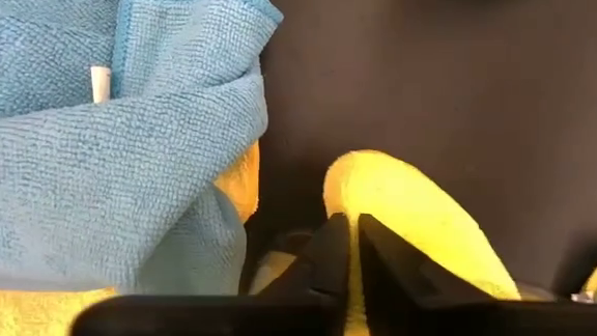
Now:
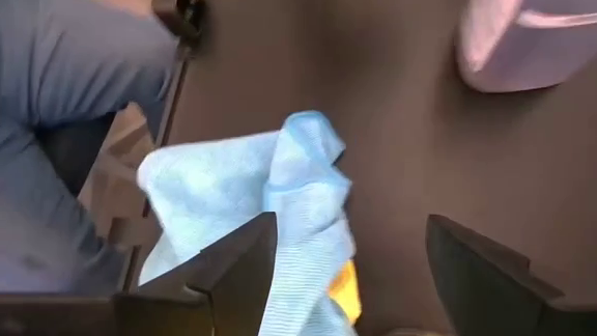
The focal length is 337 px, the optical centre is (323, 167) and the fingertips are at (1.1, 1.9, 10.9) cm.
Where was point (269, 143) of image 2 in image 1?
out of view
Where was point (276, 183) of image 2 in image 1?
out of view
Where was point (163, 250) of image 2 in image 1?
out of view
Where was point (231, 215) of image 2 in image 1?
[47, 18]
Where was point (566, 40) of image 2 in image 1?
out of view
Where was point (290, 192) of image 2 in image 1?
[175, 5]
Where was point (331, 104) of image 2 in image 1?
out of view
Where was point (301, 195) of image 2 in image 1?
[195, 13]
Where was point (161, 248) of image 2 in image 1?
out of view
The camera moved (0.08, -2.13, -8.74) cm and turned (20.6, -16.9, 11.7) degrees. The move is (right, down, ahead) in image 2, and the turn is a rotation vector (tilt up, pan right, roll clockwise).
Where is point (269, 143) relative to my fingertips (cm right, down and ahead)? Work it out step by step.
Match in image 1: out of view, so can't triangulate
Depth ~ 28.9 cm
Right of the camera = (x - centre x) * depth / focal length = (269 - 323) * 28.9 / 337 = -4.6 cm
Down from the camera = (y - centre y) * depth / focal length = (143 - 167) * 28.9 / 337 = -2.1 cm
Offset = (right, down, depth) - fingertips = (-4.6, -2.1, 28.9) - (1.1, 1.9, 10.9) = (-5.7, -4.0, 18.0) cm
Is that point where the fingertips would close? no
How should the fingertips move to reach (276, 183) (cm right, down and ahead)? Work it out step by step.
Match in image 1: out of view, so can't triangulate
Depth ~ 26.3 cm
Right of the camera = (x - centre x) * depth / focal length = (276 - 323) * 26.3 / 337 = -3.7 cm
Down from the camera = (y - centre y) * depth / focal length = (183 - 167) * 26.3 / 337 = 1.2 cm
Offset = (right, down, depth) - fingertips = (-3.7, 1.2, 26.3) - (1.1, 1.9, 10.9) = (-4.8, -0.7, 15.4) cm
Is that point where the fingertips would close? no
